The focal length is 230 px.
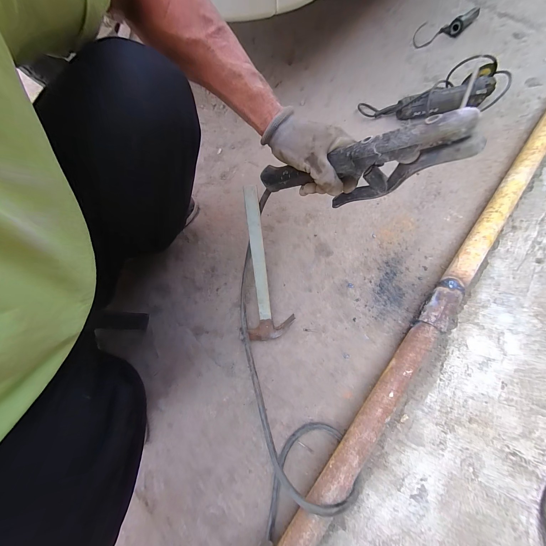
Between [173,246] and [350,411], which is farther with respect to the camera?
[173,246]

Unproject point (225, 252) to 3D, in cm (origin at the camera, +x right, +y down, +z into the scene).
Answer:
(-12.4, -5.4, 60.8)

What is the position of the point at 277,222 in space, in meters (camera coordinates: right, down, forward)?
(0.012, -0.136, 0.629)

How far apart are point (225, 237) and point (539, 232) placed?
0.776m

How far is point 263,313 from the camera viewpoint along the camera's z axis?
505 mm

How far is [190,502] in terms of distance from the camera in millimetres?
449

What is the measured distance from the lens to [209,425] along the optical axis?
486 millimetres

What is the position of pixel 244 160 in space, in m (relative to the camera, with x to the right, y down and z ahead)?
(-0.085, -0.336, 0.696)

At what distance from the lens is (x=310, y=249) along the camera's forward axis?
60.0cm

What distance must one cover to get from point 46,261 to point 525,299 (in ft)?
2.681

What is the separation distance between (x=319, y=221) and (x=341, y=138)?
12.43 inches

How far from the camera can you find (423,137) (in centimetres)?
23.4

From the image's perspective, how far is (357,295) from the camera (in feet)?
1.837

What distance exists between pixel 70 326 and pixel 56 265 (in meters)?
0.071

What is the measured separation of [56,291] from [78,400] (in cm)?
11.4

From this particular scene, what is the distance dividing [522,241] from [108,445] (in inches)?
34.38

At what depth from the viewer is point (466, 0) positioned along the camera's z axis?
90.4 cm

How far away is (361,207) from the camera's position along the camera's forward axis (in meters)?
0.622

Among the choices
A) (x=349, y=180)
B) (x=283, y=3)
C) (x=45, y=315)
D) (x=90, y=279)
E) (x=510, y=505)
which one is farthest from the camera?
(x=283, y=3)

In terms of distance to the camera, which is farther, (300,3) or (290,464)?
(300,3)

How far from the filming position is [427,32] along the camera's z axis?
835 millimetres

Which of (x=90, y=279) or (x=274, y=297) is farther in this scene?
(x=274, y=297)

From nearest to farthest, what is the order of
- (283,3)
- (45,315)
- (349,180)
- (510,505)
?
(45,315), (349,180), (510,505), (283,3)
